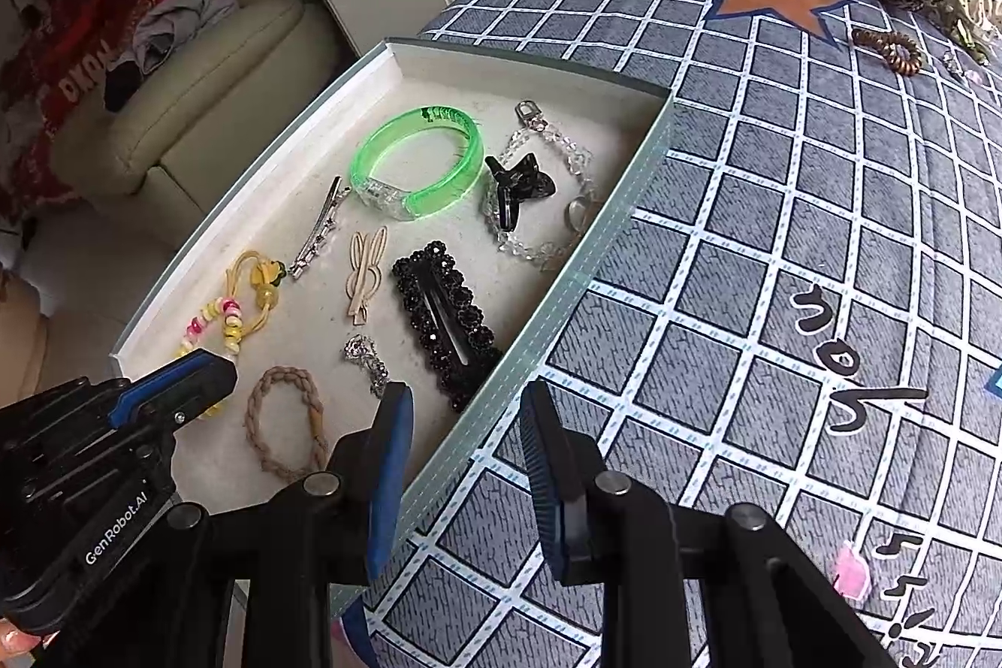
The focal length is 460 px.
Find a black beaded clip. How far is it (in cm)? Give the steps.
Location: (436, 298)
Edges: (418, 341), (479, 310)
Span in the image = sqrt((479 - 418)**2 + (341 - 310)**2) = 68 px
Real span ~ 2.9 cm
Depth = focal length * real span / span in the image = 460 * 2.9 / 68 = 19.6 cm
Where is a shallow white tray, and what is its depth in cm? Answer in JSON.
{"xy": [615, 115], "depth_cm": 22.4}
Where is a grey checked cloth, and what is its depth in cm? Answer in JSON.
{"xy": [811, 166], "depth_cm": 18.4}
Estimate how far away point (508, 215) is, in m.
0.210
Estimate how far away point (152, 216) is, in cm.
85.0
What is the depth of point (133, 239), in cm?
140.5
